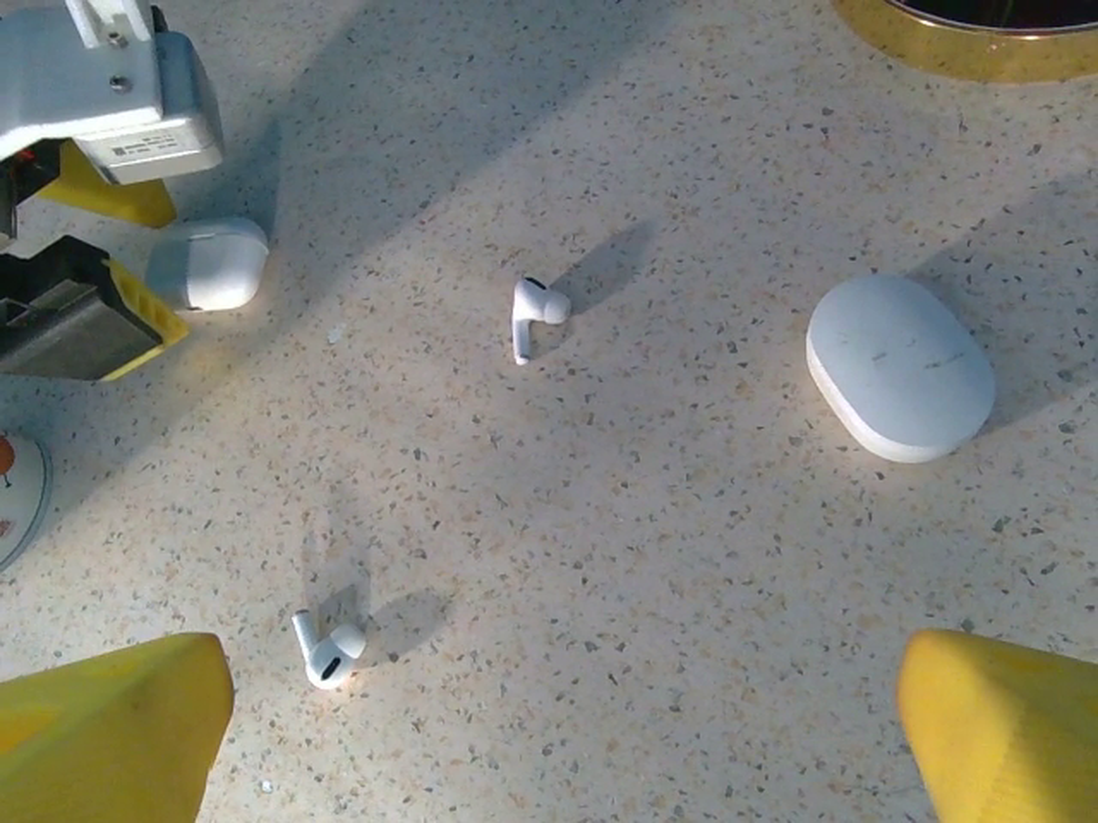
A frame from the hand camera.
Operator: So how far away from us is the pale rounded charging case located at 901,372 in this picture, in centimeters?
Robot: around 19.3 cm
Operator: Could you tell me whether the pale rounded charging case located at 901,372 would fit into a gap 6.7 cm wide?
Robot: yes
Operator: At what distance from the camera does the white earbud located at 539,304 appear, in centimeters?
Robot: around 25.3 cm
